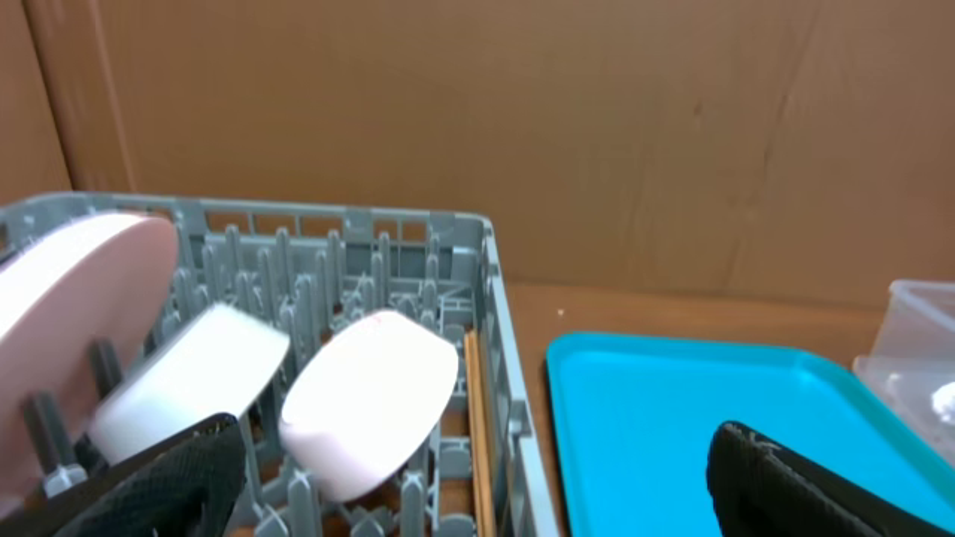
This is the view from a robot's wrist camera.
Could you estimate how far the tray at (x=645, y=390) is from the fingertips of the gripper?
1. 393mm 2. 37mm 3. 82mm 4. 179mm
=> 1
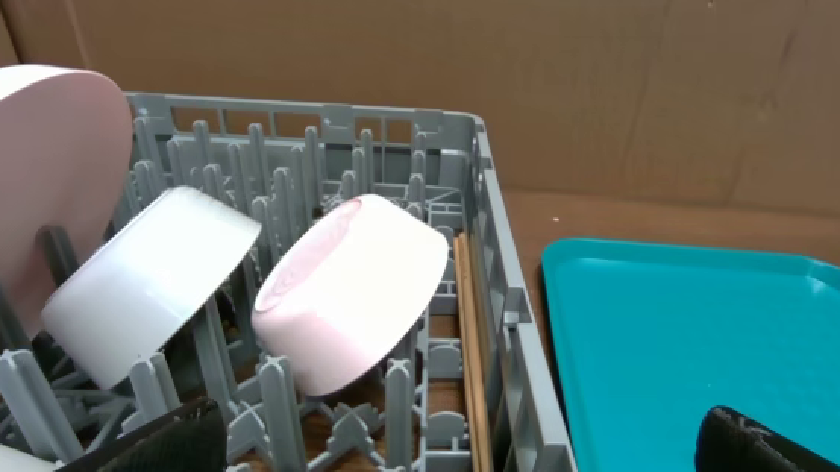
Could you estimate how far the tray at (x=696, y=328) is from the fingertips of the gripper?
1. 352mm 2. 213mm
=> 1
